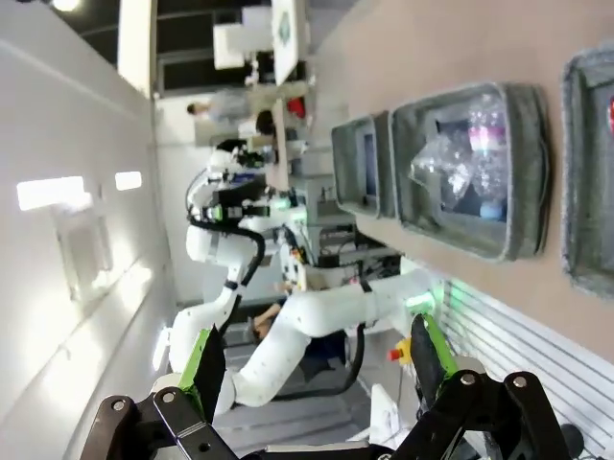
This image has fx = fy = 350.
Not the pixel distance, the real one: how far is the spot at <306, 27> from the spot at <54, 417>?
2701 millimetres

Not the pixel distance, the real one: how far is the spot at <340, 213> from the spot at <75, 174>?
2267 millimetres

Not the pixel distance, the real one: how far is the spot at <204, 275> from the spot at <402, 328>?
5363 millimetres

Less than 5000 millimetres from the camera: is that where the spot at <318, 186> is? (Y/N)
Y.

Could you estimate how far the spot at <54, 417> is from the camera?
Around 1559 millimetres.

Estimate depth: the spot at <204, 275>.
Around 5897 millimetres.

